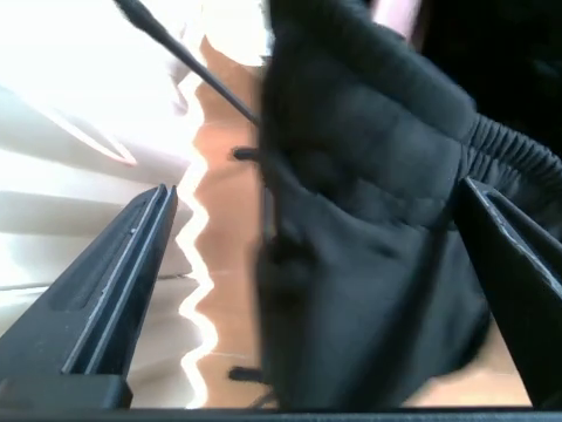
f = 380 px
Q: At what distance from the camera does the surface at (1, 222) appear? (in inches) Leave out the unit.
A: 28.2
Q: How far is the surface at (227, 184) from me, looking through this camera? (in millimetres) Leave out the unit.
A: 1340
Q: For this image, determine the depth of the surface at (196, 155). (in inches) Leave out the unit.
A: 54.2
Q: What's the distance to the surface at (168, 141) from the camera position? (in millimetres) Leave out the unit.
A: 1220
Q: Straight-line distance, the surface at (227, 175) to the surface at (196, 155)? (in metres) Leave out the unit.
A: 0.144
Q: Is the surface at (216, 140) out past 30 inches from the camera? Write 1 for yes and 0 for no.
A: 1
